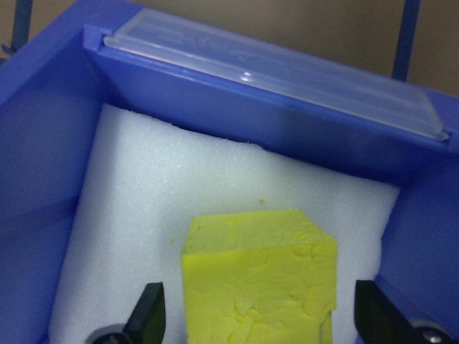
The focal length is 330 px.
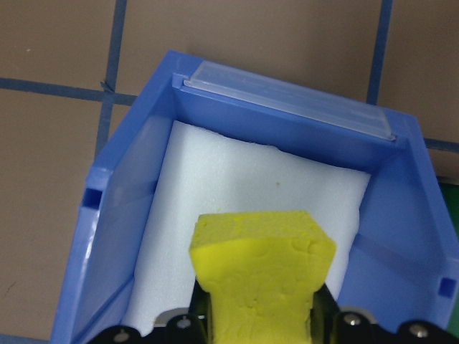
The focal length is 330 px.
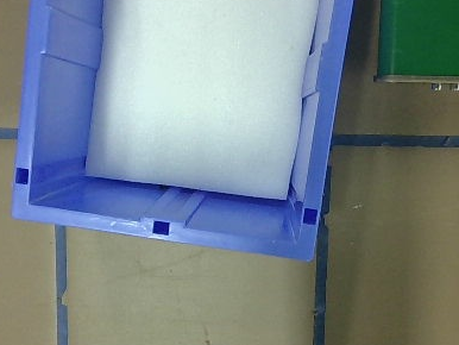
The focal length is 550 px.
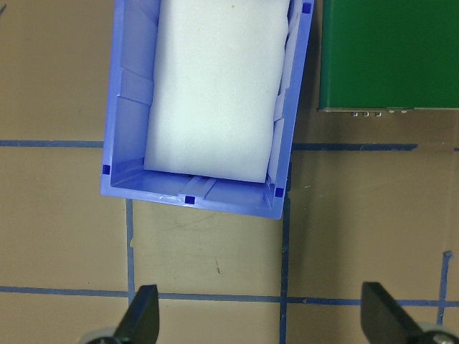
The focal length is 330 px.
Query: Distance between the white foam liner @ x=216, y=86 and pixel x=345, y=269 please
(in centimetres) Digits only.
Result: 33.0
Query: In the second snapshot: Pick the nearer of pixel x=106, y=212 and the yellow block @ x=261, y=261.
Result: yellow block @ x=261, y=261
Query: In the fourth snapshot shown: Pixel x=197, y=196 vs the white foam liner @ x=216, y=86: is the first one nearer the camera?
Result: yes
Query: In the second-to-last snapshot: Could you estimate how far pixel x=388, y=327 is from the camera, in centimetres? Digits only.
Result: 49.7
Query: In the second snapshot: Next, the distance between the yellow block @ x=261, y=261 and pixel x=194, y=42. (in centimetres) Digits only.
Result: 23.1
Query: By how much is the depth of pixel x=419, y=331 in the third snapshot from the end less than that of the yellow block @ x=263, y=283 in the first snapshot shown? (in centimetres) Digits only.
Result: 2.3
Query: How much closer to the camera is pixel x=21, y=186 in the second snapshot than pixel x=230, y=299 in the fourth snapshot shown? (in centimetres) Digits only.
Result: 21.7
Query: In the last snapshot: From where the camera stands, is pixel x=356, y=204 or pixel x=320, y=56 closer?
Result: pixel x=320, y=56
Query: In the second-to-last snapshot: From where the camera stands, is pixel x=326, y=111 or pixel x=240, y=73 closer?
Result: pixel x=326, y=111
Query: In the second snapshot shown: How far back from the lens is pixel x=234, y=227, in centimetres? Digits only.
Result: 14.5
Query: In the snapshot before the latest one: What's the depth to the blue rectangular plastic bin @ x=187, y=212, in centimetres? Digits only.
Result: 40.3
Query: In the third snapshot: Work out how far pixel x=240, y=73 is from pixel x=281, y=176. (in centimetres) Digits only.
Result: 9.1
